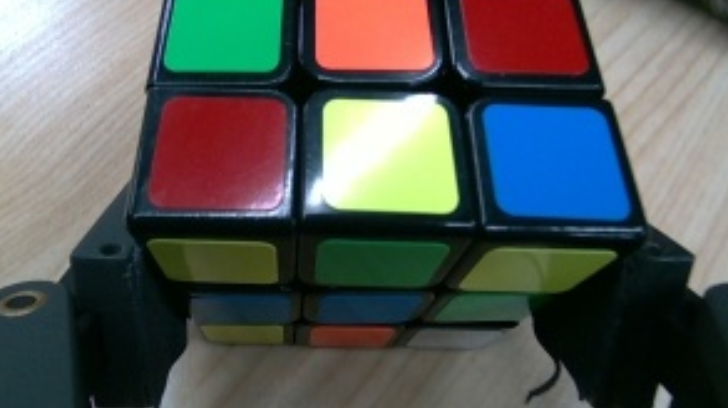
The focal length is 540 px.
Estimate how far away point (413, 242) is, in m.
0.06
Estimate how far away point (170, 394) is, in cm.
10.2
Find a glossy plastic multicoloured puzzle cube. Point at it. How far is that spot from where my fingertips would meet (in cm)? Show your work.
Where the fingertips would meet: pixel (341, 227), depth ≈ 11.4 cm
Glossy plastic multicoloured puzzle cube: pixel (386, 185), depth ≈ 5.7 cm
Forward = object depth − fingertip depth = 5.7 − 11.4 = -5.7 cm
Right of the fingertips ≈ 0.0 cm
Down from the fingertips ≈ -0.8 cm
Distance = √(forward² + right² + down²) = √((-5.7)² + 0.0² + (-0.8)²) = 5.8 cm
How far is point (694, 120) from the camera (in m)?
0.13
